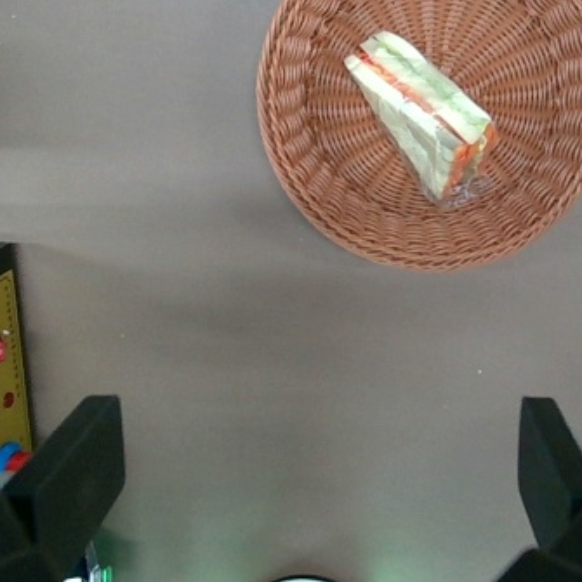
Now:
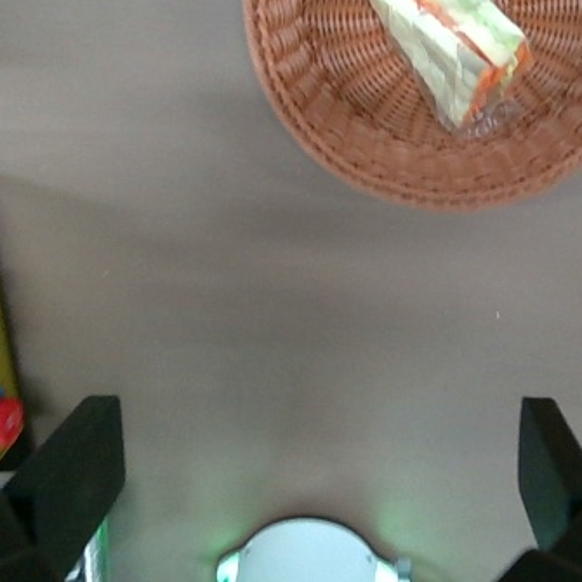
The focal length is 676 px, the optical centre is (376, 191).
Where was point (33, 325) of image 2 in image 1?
[52, 386]
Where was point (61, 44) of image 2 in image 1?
[96, 129]
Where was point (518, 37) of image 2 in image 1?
[486, 119]
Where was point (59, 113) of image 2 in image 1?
[90, 190]
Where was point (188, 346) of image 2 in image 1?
[195, 405]
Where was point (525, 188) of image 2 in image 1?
[498, 251]
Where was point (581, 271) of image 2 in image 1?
[553, 330]
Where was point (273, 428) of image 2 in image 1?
[272, 485]
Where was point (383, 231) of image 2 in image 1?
[374, 294]
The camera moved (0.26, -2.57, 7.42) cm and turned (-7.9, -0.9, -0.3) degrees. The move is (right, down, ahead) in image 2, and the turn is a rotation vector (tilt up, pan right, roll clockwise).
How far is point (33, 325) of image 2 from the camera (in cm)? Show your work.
In image 1: (52, 386)
Lens distortion: small
With the camera's turn undone = (52, 386) rotated by (7.9, 0.9, 0.3) degrees = (73, 286)
Parallax in x = 73 - 33 = 40 px
Pixels from centre = 73 - 376 = -303 px
Depth = (focal length · move right - pixels from centre · move ahead) / parallax = (676 · 0.26 - (-303) · 7.42) / 40 = (175.76 - (-2248.26)) / 40 = 2424.02 / 40 = 60.6 cm
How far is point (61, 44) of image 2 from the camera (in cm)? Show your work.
In image 1: (96, 129)
Lens distortion: small
With the camera's turn undone = (96, 129) rotated by (7.9, 0.9, 0.3) degrees = (103, 32)
Parallax in x = 103 - 61 = 42 px
Pixels from centre = 103 - 376 = -273 px
Depth = (focal length · move right - pixels from centre · move ahead) / parallax = (676 · 0.26 - (-273) · 7.42) / 42 = (175.76 - (-2025.66)) / 42 = 2201.42 / 42 = 52.4 cm
